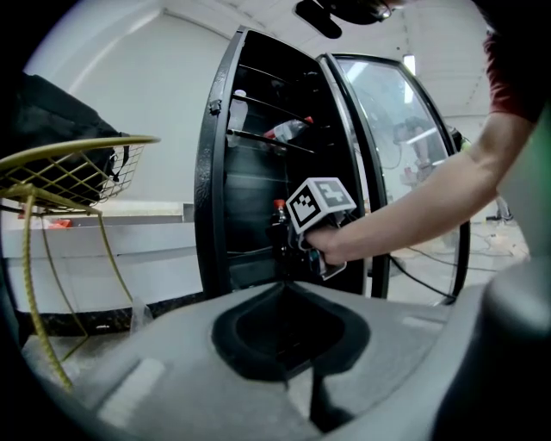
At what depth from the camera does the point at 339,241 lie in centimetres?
19.3

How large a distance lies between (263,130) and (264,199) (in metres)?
0.331

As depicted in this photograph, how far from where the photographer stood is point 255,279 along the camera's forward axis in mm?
350

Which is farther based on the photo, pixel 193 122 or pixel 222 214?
pixel 193 122

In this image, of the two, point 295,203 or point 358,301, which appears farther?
point 295,203

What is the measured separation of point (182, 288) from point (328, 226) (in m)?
0.610

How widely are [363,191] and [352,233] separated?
200mm

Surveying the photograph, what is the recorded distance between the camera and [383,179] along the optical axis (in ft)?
0.885

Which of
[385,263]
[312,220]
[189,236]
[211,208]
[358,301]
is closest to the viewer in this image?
[358,301]

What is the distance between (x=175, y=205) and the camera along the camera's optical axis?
59.8 centimetres

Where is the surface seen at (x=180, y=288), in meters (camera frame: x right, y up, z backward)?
(-0.417, -0.292, -0.430)

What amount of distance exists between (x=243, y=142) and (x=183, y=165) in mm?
434

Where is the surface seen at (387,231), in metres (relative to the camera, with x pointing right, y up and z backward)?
(0.152, -0.018, -0.152)

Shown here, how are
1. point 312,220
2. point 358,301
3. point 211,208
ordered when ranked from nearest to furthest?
point 358,301 < point 211,208 < point 312,220

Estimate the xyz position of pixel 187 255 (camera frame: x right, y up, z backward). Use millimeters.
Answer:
(-392, -156, -473)

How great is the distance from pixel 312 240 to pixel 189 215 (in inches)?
28.47

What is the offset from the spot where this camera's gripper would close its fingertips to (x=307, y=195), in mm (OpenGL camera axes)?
(34, 87, -80)

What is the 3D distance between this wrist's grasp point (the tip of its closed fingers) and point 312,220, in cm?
9.8

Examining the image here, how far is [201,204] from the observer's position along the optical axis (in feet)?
0.448

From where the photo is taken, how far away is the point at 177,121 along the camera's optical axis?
0.572 metres

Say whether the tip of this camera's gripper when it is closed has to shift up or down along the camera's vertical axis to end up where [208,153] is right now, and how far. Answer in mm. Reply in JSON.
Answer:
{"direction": "up", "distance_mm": 135}

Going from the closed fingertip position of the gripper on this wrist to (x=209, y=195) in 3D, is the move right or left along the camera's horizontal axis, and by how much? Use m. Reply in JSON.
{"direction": "left", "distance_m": 0.090}

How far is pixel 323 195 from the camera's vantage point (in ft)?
0.582

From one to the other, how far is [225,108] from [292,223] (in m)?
0.216

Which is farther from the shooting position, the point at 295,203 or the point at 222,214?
the point at 295,203

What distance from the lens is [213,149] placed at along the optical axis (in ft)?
0.473

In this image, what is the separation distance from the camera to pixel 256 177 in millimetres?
512
